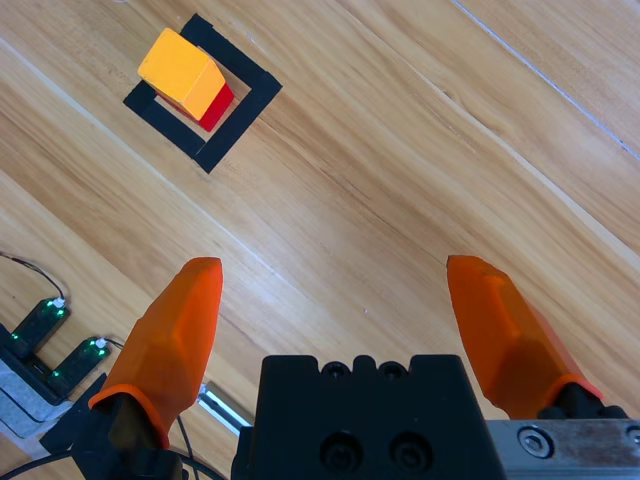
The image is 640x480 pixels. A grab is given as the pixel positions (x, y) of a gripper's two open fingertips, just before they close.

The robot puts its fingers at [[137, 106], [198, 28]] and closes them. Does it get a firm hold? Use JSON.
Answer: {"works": true}

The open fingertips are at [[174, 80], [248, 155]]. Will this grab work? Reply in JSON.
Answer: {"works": false, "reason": "finger_hits_object"}

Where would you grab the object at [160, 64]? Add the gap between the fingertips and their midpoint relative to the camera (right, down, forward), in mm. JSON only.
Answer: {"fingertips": [[145, 121], [221, 36]], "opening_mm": 87, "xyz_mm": [-104, -130, 298]}

